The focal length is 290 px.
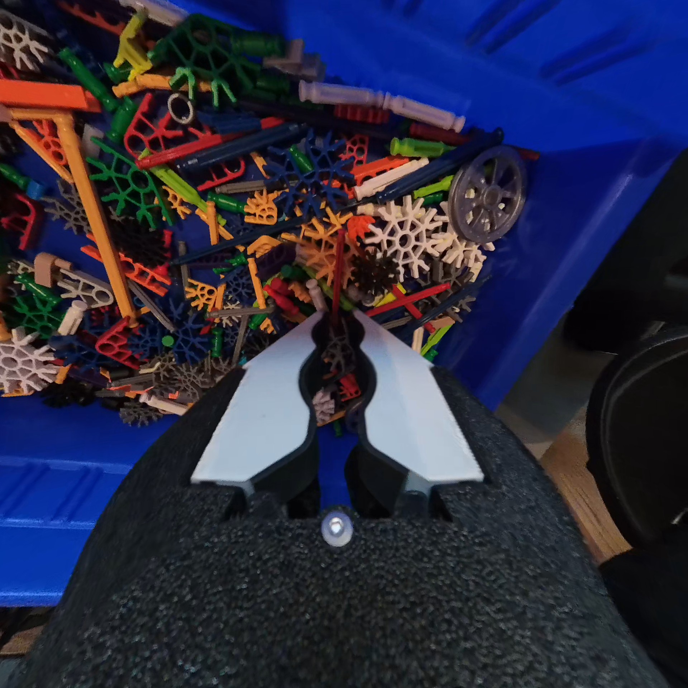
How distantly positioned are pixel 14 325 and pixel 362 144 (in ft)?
0.628

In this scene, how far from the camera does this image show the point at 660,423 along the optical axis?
133mm

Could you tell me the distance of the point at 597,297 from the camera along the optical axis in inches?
6.35

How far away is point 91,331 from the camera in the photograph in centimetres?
14.5

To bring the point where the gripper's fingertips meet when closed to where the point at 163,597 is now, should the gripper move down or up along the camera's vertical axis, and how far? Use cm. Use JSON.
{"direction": "down", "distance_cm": 5.4}

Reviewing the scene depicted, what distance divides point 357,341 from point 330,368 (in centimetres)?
5.4

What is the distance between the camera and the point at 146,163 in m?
0.110

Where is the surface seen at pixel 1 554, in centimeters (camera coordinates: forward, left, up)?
(11.4, 13.5, -8.3)

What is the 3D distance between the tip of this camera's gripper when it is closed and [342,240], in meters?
0.037

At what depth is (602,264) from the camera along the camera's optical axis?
152mm

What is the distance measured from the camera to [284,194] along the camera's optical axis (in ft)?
0.392

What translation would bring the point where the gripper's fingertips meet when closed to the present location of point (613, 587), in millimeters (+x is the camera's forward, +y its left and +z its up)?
(8, -149, -150)

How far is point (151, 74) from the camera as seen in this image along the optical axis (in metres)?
0.102

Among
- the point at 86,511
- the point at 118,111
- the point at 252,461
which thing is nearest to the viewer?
the point at 252,461

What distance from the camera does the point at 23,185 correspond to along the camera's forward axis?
118 millimetres

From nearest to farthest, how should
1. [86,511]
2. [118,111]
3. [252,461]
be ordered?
[252,461], [118,111], [86,511]

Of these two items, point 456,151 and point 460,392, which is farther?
point 456,151

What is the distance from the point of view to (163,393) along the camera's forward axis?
166mm

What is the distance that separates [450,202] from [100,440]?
8.42 inches

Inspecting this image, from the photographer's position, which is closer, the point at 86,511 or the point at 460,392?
the point at 460,392

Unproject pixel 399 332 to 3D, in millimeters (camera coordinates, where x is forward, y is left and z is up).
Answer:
(162, -31, 7)

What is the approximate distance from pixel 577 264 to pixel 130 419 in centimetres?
23.2

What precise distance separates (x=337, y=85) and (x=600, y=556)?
20.51 inches

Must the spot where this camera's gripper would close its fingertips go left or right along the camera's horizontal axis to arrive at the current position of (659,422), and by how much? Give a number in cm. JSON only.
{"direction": "right", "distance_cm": 14.5}

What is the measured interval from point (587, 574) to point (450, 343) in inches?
5.20

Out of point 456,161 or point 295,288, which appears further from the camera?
point 295,288

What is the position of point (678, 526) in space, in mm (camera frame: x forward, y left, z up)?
(150, -174, -95)
